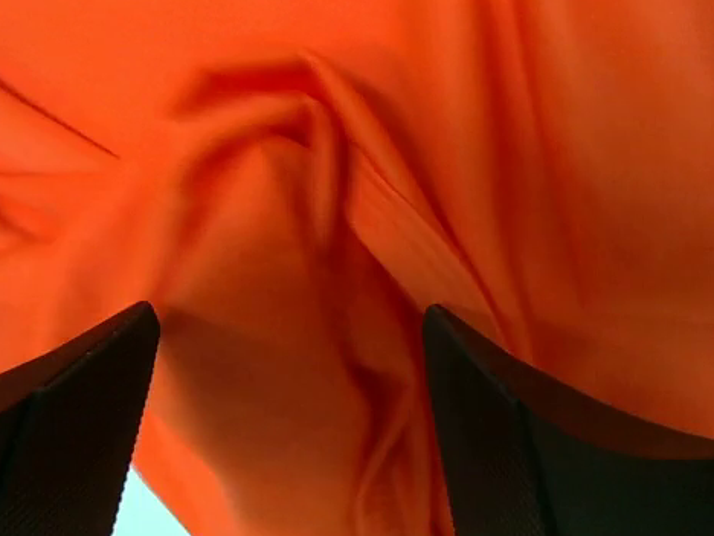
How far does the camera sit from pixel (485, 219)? Estimated at 6.5 inches.
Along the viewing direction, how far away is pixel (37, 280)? Looks like 8.4 inches.
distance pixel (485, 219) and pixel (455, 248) About 0.4 inches apart.
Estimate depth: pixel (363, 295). Close to 6.7 inches.
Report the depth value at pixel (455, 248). Close to 6.5 inches.
